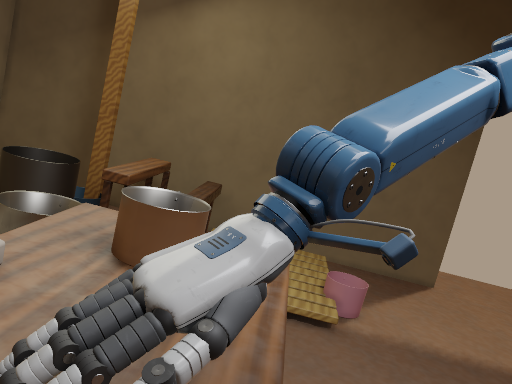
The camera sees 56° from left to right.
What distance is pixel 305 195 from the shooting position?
45.2 cm

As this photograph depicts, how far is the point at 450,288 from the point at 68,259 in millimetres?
3386

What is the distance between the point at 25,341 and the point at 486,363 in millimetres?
2550

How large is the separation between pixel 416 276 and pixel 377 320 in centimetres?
105.9

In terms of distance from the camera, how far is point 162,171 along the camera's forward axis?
10.230 ft

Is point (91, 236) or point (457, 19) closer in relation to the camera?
point (91, 236)

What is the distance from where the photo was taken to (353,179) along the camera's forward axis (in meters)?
0.447

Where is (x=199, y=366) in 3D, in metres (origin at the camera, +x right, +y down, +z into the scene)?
(-0.042, 0.131, 0.361)

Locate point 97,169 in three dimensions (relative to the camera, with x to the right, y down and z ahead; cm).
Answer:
(-105.3, -14.9, 318.9)

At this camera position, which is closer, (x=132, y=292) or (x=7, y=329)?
(x=132, y=292)

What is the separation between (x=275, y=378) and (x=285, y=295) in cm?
32.5

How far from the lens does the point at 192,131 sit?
11.655ft

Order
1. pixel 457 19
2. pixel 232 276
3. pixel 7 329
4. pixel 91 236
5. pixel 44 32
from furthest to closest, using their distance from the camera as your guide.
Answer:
pixel 44 32, pixel 457 19, pixel 91 236, pixel 7 329, pixel 232 276

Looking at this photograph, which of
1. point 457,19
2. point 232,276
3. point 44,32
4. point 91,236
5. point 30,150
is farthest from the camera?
point 44,32

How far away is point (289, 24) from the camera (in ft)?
11.110

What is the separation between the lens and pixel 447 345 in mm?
2532

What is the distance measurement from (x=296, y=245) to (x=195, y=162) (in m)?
3.182

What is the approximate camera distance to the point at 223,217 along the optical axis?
3.625 m

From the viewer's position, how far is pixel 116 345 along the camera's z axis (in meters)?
0.353

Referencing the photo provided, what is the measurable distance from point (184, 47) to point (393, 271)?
2249mm

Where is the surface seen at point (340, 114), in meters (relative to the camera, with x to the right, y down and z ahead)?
(0.606, -0.556, 3.444)

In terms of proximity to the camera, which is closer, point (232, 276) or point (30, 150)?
point (232, 276)

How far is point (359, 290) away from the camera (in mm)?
2539
